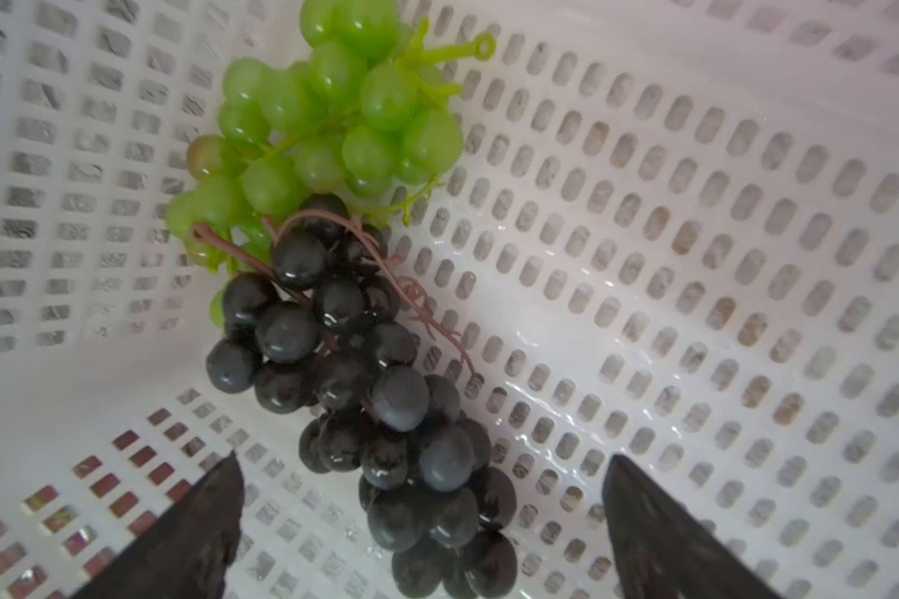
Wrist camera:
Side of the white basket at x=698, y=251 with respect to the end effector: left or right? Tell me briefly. I'm going with right.
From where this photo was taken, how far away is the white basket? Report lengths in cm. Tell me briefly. Somewhere near 12.9 cm.
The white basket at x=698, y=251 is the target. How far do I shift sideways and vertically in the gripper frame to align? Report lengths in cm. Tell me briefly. Move the gripper 8.9 cm right and 3.0 cm up.
